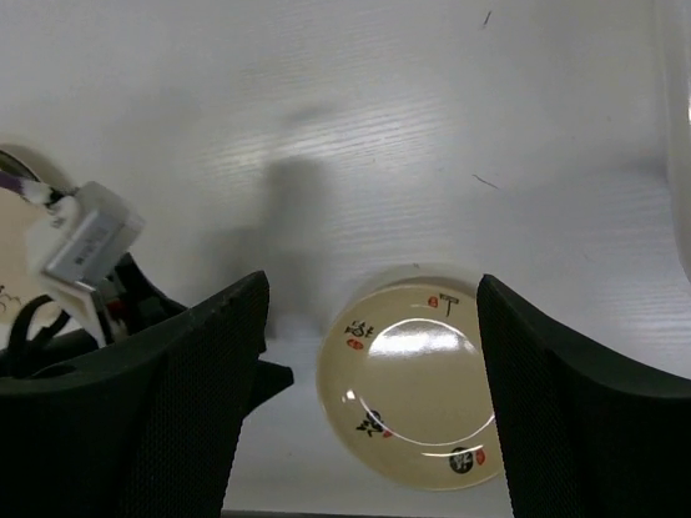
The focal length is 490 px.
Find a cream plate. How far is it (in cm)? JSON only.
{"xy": [402, 378], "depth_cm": 34.4}
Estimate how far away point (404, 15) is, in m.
0.300
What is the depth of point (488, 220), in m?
0.312
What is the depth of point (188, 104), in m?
0.346
